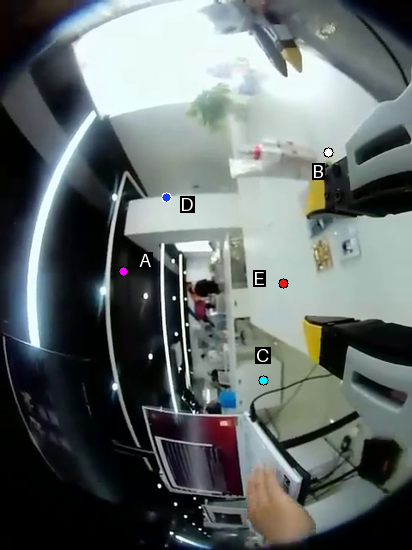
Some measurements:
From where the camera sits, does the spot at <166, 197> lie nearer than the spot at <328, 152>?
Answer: no
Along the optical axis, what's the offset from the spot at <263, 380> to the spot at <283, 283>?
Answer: Roughly -1.73 metres.
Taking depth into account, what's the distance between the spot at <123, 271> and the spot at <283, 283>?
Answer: Roughly 3.11 metres.
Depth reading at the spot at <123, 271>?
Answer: Estimated at 2.96 metres.
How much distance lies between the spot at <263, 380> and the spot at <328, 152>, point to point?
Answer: Close to 2.86 metres.
